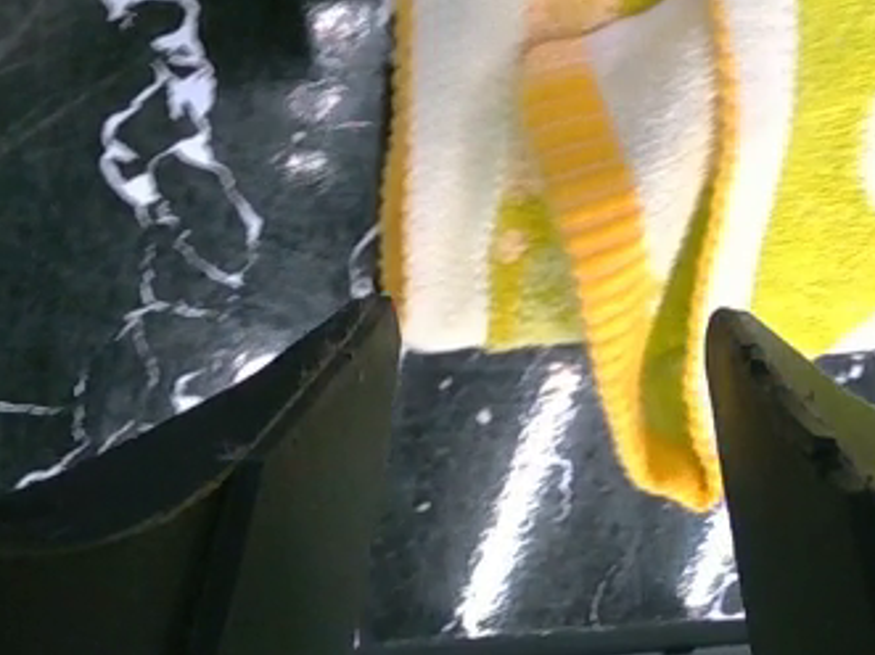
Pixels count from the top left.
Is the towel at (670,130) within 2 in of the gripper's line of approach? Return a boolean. true
